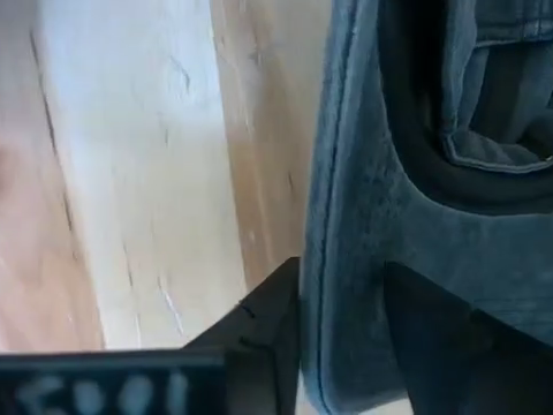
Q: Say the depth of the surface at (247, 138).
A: About 11.8 cm.
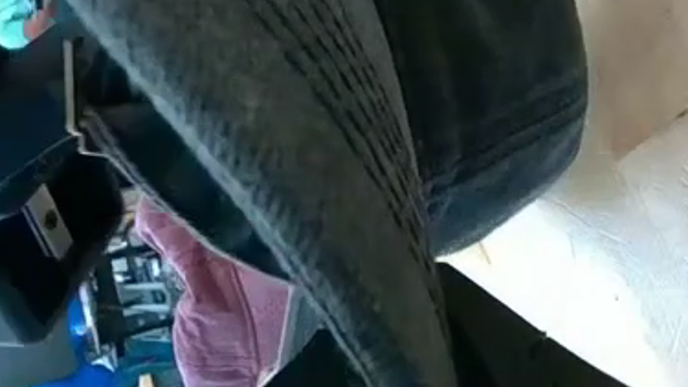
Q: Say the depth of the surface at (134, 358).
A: About 301.4 cm.
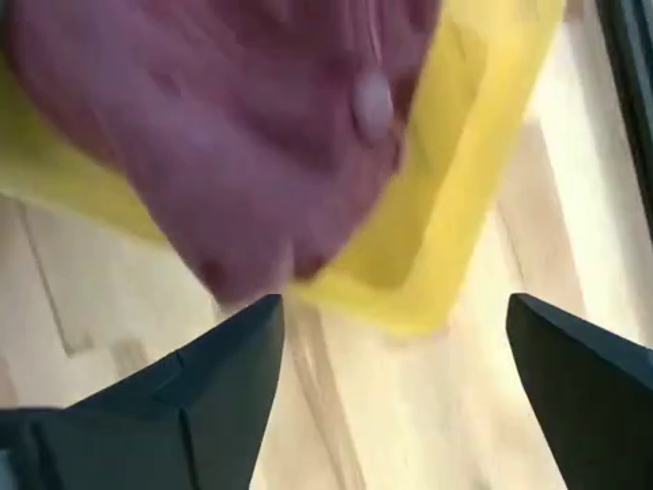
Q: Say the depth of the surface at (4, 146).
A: About 25.7 cm.
